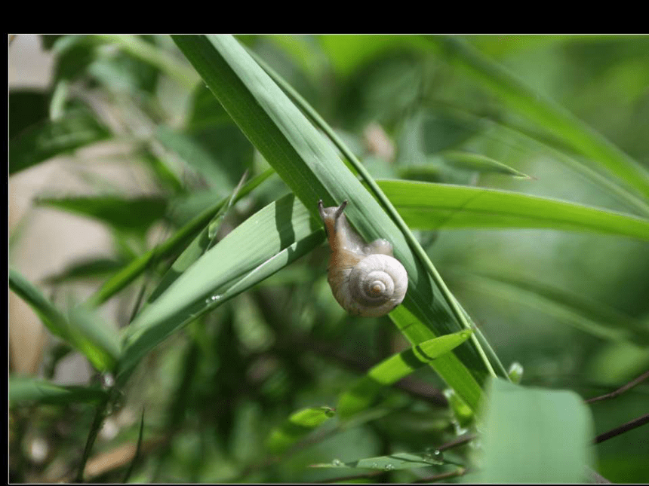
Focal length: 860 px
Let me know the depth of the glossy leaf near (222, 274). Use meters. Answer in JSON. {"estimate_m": 0.153}
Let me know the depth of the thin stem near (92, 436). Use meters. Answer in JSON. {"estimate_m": 0.160}
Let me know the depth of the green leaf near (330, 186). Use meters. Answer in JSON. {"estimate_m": 0.159}
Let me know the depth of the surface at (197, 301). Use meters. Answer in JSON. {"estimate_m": 0.150}
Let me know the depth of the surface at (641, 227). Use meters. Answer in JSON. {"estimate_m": 0.174}
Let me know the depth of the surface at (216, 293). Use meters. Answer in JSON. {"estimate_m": 0.153}
